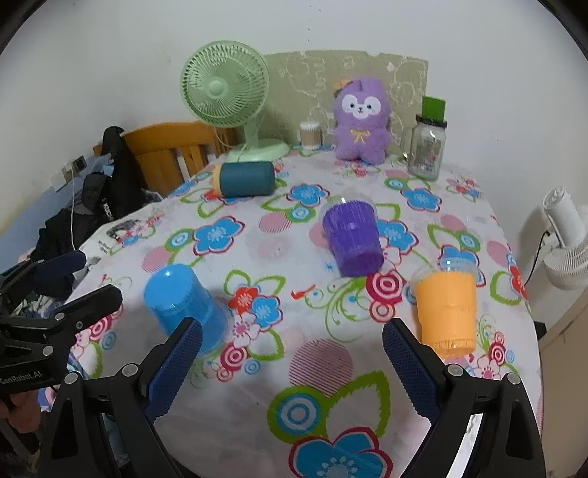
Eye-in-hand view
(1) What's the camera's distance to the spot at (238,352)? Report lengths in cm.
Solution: 21.1 cm.
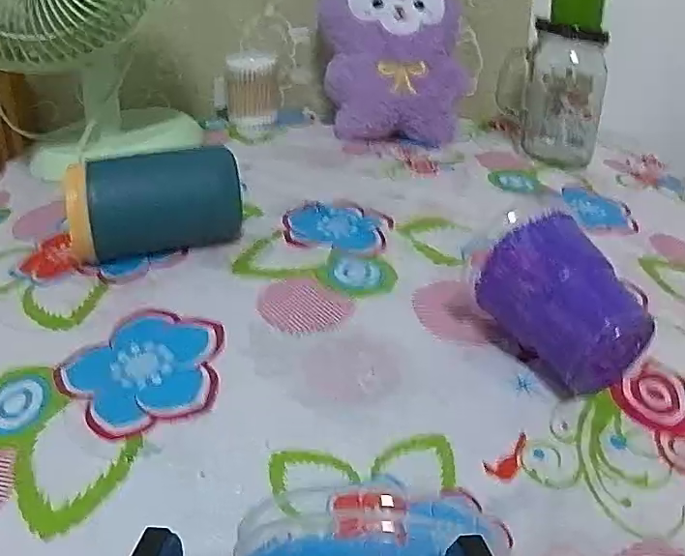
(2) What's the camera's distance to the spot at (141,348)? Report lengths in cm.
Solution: 29.1 cm.
